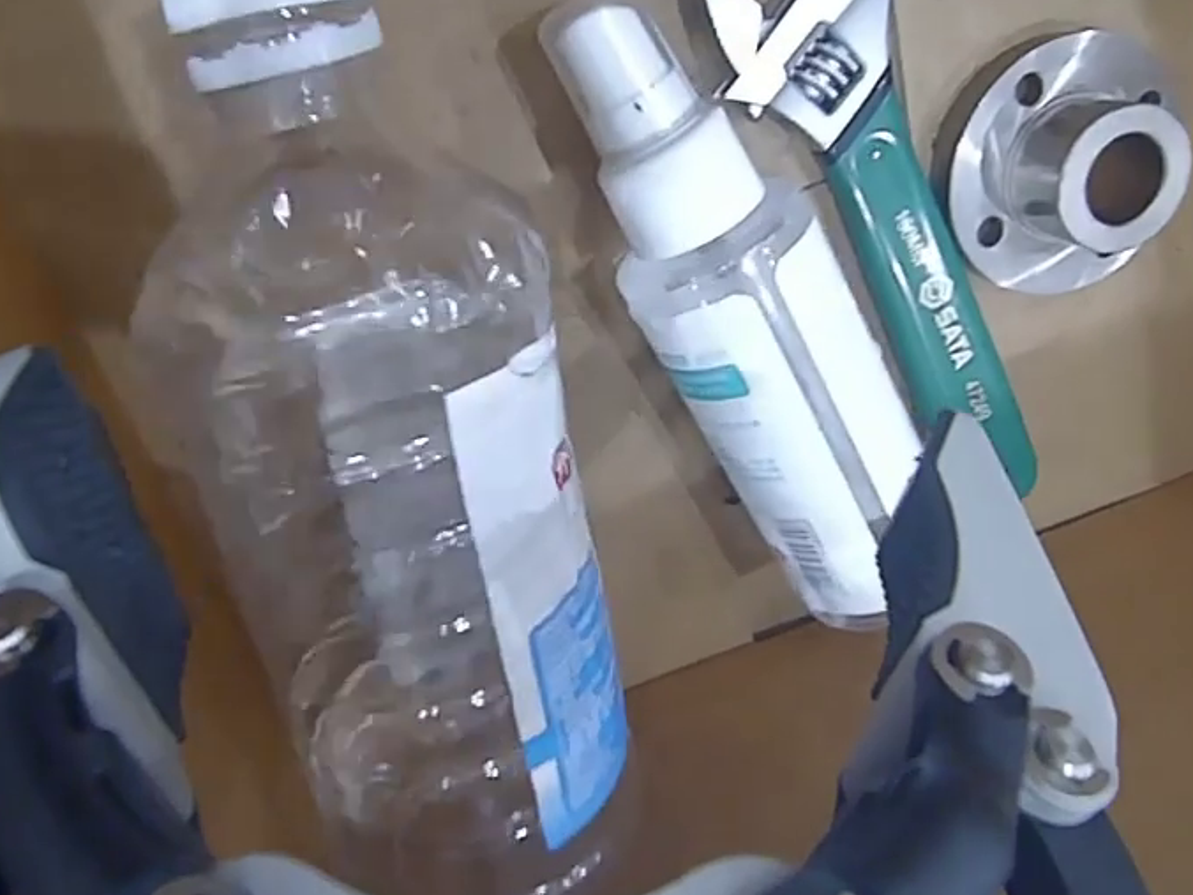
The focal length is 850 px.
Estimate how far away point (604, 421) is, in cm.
20.1
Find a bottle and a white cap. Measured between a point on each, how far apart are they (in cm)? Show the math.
Bottle: at (733, 283), depth ~ 15.8 cm
White cap: at (678, 179), depth ~ 15.4 cm
Offset in the image plane ~ 2.2 cm
Depth offset = 15.8 - 15.4 = 0.4 cm
Distance = sqrt(offset in the image plane**2 + depth offset**2) = sqrt(2.2**2 + 0.4**2) = 2.2 cm
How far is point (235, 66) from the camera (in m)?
0.116
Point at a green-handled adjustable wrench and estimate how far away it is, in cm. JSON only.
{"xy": [812, 57], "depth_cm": 16.2}
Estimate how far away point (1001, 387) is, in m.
0.192
